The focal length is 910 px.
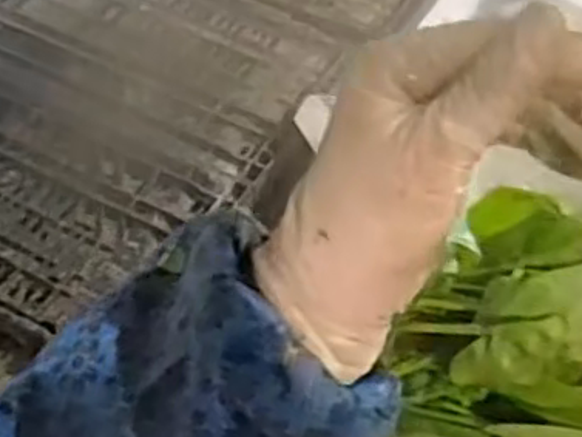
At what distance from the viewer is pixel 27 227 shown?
30.78 inches

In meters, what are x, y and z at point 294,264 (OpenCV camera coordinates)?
(0.001, 0.014, 0.284)

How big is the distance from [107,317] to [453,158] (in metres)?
0.129

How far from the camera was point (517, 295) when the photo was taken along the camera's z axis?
1.024ft

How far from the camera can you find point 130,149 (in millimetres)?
819

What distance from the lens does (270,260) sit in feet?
0.953

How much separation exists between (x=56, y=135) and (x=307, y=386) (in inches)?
24.22

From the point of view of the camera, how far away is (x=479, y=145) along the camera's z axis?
0.842 feet

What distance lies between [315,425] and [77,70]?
2.203 feet

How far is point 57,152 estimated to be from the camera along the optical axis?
828mm

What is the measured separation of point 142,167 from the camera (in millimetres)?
811

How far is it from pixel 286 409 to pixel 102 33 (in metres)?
0.719

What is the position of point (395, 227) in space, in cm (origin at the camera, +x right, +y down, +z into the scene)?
(3.1, 0.3, 26.3)

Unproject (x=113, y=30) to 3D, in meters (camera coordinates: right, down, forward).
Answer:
(-0.178, -0.190, 0.923)

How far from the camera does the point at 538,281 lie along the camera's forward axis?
30.3 centimetres

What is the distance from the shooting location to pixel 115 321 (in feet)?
1.011

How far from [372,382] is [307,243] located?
5.9cm
